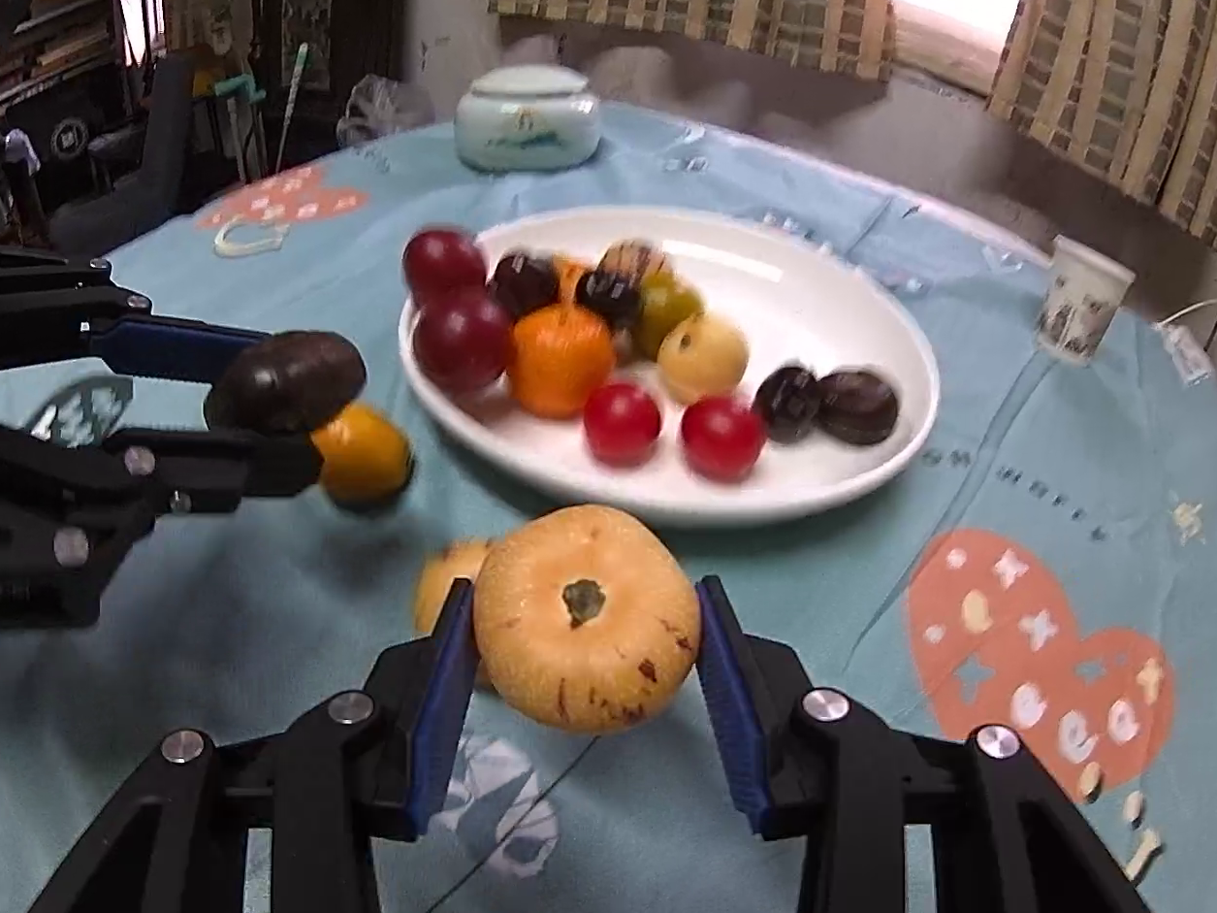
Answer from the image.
If you removed whichever of the dark brown fruit at pixel column 294, row 380 or the orange fruit at pixel column 562, row 353 is further left in the image, which would remain?
the orange fruit
When the wrist drifts right in the image from above the yellow speckled fruit at pixel column 585, row 607, is it going away from or toward the dark brown fruit at pixel column 294, row 380?
away from
If pixel rows were numbered from the bottom of the photo upward, which of the orange fruit at pixel column 562, row 353 or the yellow speckled fruit at pixel column 585, row 607 would sit on a higher-numbered row?
the orange fruit
